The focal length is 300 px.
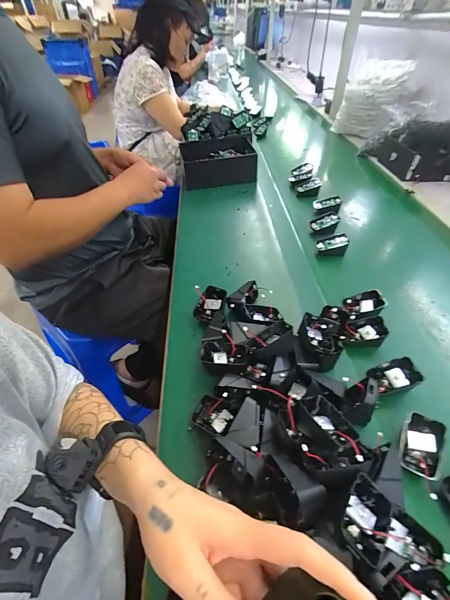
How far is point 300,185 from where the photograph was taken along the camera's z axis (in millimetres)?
917

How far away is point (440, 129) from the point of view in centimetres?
99.2

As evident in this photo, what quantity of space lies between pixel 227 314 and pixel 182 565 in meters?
0.402

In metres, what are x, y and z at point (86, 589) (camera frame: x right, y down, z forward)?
(-0.127, 0.267, 0.276)

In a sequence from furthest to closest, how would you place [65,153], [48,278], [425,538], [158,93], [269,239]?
[158,93]
[269,239]
[48,278]
[65,153]
[425,538]

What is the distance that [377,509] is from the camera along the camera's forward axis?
11.61 inches

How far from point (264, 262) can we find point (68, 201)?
409 mm

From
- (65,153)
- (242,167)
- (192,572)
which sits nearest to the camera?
(192,572)

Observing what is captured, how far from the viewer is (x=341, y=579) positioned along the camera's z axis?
0.539 feet

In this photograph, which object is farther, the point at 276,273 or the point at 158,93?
the point at 158,93

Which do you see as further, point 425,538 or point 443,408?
point 443,408

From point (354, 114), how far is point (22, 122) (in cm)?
128.5

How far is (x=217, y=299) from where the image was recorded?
56.3 centimetres

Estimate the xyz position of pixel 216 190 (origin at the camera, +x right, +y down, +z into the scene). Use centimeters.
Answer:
(-2.5, -34.2, 94.3)

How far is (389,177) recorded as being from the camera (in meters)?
1.070

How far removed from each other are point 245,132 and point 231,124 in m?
0.054

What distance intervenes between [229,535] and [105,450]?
144 mm

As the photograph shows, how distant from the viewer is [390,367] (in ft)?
1.483

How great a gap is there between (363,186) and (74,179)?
116.1 cm

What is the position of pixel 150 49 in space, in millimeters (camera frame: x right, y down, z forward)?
(-312, -1055, 1278)

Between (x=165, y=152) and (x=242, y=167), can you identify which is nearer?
(x=242, y=167)

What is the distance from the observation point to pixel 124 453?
267 millimetres

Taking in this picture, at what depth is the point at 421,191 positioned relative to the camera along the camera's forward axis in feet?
3.224
